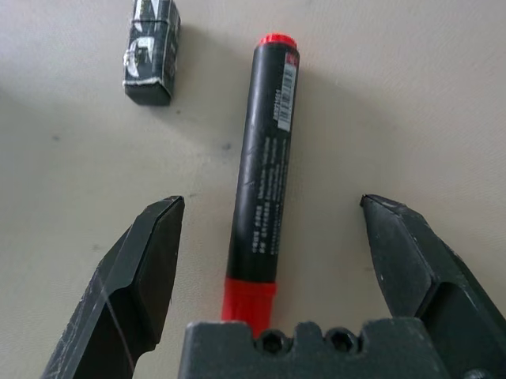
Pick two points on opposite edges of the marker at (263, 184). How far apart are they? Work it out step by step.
Physical size ≈ 1.7 cm
Endpoints: (237, 181), (285, 187)
Apparent size = √((285 − 237)² + (187 − 181)²) = 48 px
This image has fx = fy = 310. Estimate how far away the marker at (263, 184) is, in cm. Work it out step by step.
Depth = focal length × physical size ÷ apparent size = 310 × 1.7 ÷ 48 = 11.0 cm
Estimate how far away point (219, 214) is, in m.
0.12
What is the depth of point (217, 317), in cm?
11.5
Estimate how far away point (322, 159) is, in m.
0.12
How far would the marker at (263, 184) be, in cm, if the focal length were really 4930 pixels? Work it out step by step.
Depth = focal length × physical size ÷ apparent size = 4930 × 1.7 ÷ 48 = 174.6 cm
